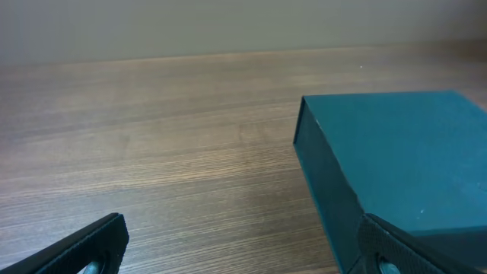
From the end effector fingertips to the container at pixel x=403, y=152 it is 20.0cm.
